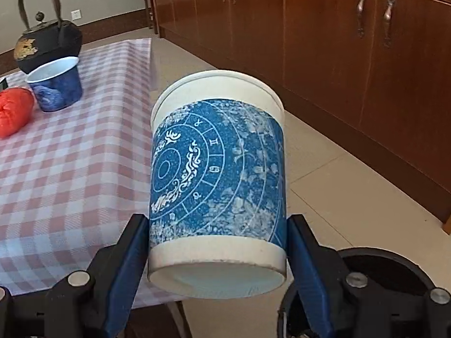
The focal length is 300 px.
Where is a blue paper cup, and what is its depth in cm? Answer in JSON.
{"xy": [218, 178], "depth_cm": 10.2}
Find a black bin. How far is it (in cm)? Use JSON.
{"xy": [398, 270], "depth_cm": 36.1}
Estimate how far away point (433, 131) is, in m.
0.608
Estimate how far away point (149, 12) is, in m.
2.427
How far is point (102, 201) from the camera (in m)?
0.216
